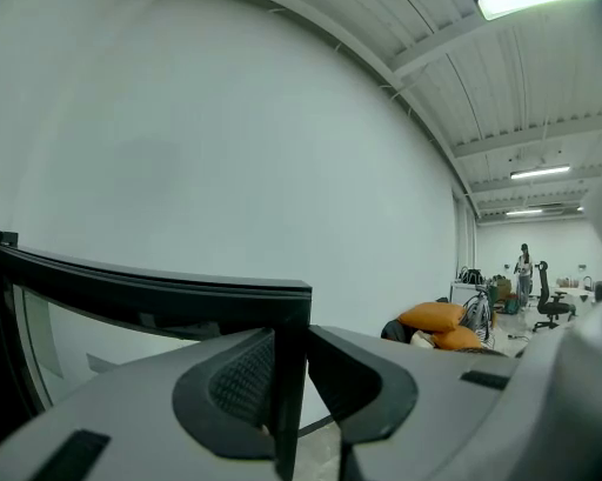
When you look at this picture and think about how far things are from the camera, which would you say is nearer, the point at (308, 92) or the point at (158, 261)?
Between the point at (308, 92) and the point at (158, 261), the lens is nearest to the point at (158, 261).
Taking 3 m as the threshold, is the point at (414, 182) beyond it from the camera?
no
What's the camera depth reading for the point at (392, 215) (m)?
Measured from the camera, the point at (392, 215) is 1.144 m away.
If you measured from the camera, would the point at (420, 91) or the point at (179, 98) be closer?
When the point at (420, 91) and the point at (179, 98) are compared by distance to the camera, the closer is the point at (179, 98).
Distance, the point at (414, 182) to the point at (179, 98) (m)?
Straight-line distance, the point at (414, 182) to the point at (179, 98): 1.760 m.
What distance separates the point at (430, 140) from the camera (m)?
In camera coordinates, the point at (430, 140) has a depth of 1.907 m.
